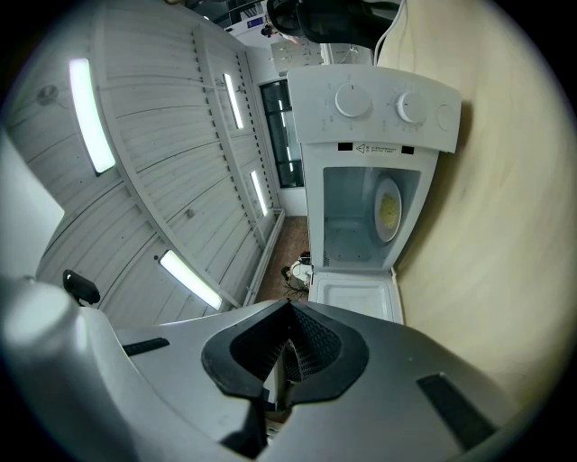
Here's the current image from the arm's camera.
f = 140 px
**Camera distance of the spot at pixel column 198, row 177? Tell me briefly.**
The spot at pixel column 198, row 177 sits about 7.0 ft away.

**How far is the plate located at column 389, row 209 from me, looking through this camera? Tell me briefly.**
Looks like 0.9 ft.

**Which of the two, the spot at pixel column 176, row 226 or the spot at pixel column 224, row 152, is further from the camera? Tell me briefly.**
Looks like the spot at pixel column 224, row 152.

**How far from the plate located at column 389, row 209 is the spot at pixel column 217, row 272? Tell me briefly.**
approx 9.9 ft

